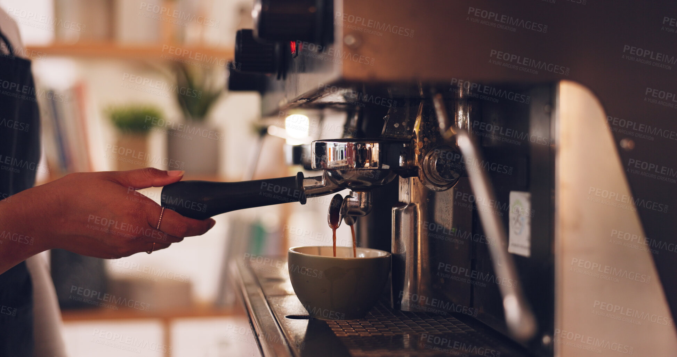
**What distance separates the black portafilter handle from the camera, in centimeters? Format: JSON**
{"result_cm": 63}

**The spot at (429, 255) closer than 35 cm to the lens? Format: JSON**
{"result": false}

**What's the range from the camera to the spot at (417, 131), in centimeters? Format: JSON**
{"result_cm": 63}

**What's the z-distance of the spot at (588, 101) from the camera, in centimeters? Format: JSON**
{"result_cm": 54}

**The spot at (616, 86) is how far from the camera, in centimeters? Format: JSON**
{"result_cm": 55}

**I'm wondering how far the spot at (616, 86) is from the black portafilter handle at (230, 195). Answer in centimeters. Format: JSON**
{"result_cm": 32}

